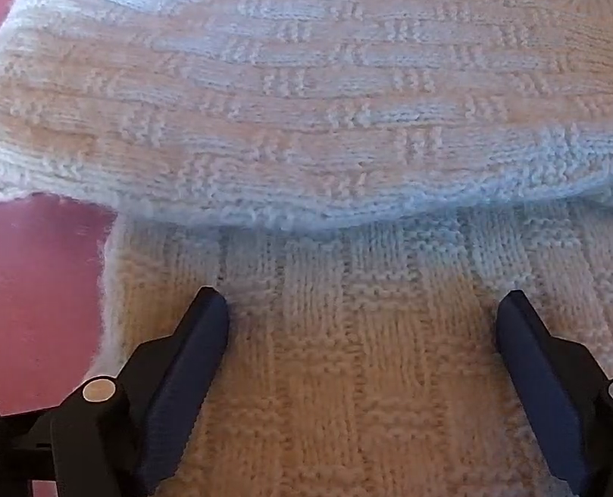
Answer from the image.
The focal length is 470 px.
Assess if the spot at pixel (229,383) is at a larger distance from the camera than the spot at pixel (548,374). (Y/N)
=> Y
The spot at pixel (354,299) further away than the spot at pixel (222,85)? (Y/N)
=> N
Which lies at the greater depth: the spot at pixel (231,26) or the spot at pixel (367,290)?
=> the spot at pixel (231,26)
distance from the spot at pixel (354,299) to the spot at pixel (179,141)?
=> 6.9 centimetres
